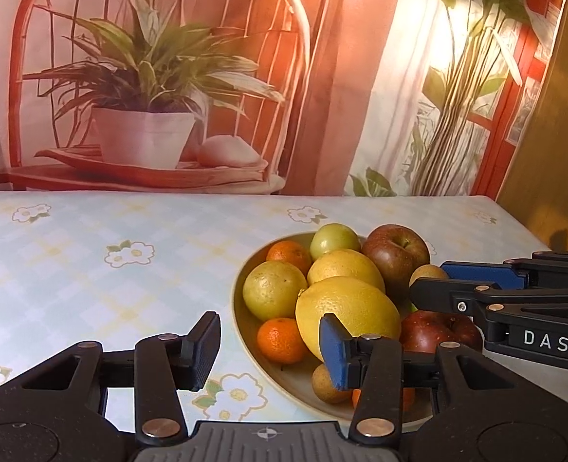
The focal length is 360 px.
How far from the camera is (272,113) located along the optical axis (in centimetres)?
48.6

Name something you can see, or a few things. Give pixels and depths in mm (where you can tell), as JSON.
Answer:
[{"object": "pale checked cloth", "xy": [32, 275], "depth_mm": 252}, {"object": "hanging backdrop", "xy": [154, 51], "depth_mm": 393}, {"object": "green fruit", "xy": [334, 241]}, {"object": "big lemon", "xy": [348, 309], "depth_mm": 192}]

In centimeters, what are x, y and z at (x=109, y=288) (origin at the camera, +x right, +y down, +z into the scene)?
(-13.8, 4.6, 26.4)

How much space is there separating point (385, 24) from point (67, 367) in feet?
1.751

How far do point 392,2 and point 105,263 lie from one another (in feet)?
1.597

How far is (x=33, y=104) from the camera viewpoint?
1.253ft

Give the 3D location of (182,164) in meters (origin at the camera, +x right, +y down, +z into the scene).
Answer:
(-0.141, -0.092, 0.487)

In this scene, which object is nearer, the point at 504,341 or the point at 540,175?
the point at 504,341

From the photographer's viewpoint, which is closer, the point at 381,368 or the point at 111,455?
the point at 111,455

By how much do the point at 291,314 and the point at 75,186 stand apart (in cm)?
39.9

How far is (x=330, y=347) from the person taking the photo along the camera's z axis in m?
0.123

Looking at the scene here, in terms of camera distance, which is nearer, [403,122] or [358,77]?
[358,77]

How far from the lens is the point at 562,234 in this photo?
0.671m

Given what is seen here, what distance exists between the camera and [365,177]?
60.7 centimetres

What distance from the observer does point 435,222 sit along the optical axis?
465 millimetres

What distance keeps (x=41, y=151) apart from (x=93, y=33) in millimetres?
187

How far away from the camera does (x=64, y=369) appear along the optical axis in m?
0.077

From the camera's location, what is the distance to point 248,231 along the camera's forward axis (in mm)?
366
